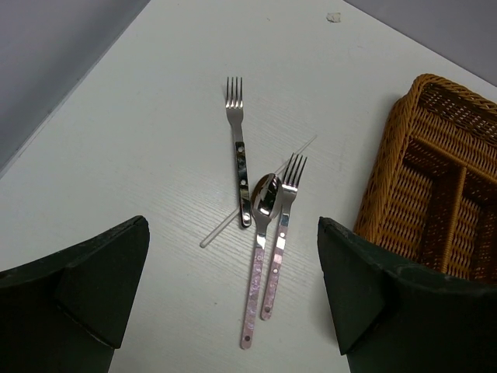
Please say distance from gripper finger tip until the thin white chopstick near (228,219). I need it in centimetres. 24.1
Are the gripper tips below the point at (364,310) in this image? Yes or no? no
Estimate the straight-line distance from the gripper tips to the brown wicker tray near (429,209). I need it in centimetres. 40.4
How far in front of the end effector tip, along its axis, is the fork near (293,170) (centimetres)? 20.9
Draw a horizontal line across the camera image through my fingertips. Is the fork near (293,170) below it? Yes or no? no
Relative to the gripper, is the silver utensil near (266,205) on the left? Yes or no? no
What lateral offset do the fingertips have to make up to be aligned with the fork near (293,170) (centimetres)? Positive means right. 7.5
